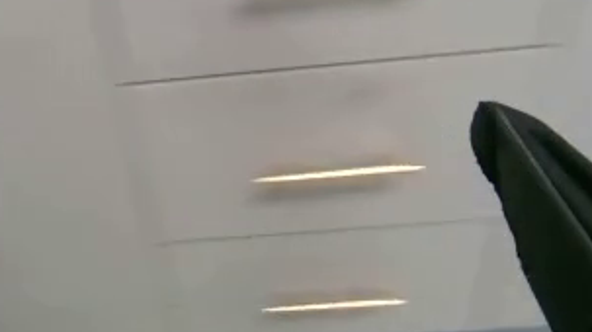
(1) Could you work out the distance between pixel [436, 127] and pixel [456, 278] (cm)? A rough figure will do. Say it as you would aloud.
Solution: twenty-six centimetres
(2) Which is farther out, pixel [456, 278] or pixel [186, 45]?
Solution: pixel [456, 278]
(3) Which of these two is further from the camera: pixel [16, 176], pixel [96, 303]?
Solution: pixel [96, 303]
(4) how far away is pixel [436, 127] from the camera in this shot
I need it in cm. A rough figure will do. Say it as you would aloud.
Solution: sixty-nine centimetres
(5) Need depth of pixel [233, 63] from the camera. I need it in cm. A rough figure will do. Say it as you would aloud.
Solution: sixty centimetres
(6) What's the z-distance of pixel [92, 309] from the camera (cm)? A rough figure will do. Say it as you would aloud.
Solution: eighty-two centimetres
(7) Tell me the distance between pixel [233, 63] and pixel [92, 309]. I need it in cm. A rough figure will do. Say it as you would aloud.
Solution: forty-two centimetres
